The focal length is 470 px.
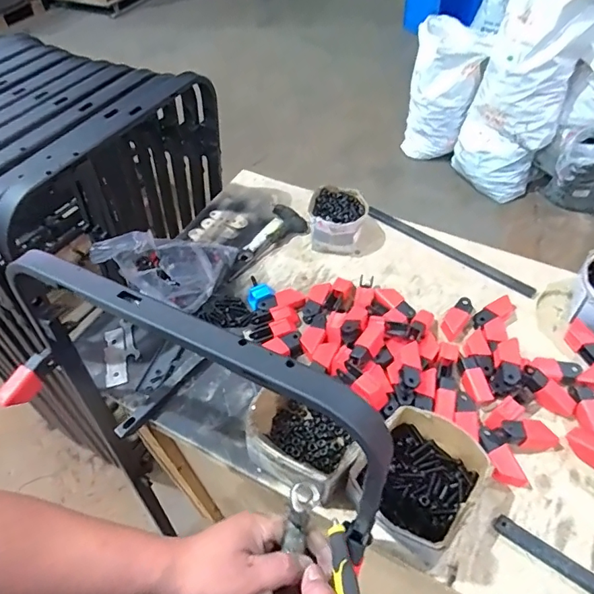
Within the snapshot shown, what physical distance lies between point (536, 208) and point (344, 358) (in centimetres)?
204.6

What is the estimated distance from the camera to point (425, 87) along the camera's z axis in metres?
2.386

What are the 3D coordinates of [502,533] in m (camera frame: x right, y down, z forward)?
(0.269, 0.310, 0.612)

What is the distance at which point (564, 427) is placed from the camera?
0.700 metres

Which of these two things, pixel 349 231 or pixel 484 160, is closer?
pixel 349 231

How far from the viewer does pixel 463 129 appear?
2397mm

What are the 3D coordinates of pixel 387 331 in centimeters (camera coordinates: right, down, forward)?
(15.1, 5.8, 78.2)

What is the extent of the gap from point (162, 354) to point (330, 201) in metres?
0.452

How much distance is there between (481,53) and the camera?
2158 mm

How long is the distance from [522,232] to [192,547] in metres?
2.262

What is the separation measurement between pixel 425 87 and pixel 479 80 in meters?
0.268

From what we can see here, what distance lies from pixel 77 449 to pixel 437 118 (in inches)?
87.56

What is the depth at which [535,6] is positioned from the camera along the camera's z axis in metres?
1.942

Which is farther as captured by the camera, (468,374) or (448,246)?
(448,246)

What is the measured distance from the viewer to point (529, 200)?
242.1 cm

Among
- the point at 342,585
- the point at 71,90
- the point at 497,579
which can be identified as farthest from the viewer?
the point at 71,90

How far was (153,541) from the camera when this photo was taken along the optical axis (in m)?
0.400

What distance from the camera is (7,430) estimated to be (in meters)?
1.645

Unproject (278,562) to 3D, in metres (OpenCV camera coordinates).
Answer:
(-0.016, 0.230, 0.407)

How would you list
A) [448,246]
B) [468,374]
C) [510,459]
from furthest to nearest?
[448,246] > [468,374] > [510,459]

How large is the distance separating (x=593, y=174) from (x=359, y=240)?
1824 millimetres

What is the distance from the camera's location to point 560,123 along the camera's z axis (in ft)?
7.322

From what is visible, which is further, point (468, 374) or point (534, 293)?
point (534, 293)
